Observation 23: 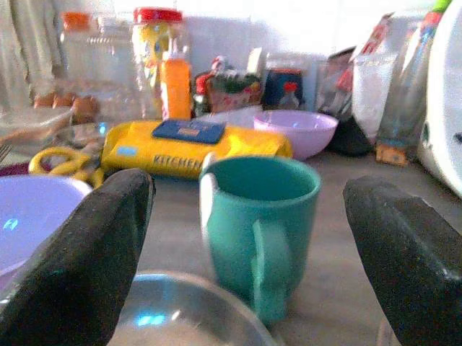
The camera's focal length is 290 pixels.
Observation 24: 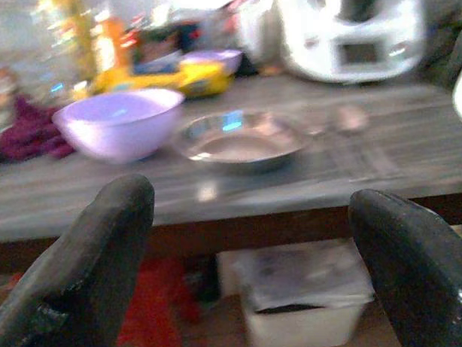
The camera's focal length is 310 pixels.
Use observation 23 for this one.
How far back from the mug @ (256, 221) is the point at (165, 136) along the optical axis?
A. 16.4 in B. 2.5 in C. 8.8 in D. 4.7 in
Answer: C
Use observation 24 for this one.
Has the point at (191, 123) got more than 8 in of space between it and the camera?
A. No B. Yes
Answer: B
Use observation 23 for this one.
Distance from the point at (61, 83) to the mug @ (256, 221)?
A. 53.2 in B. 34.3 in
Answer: B
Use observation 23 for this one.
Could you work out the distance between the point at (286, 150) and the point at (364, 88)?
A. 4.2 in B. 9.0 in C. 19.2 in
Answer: B
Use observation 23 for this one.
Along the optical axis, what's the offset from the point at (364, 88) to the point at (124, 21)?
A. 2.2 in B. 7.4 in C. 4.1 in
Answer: B
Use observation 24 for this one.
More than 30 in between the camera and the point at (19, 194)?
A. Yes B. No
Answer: B
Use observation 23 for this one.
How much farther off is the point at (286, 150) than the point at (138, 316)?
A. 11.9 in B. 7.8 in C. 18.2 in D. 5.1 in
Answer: B
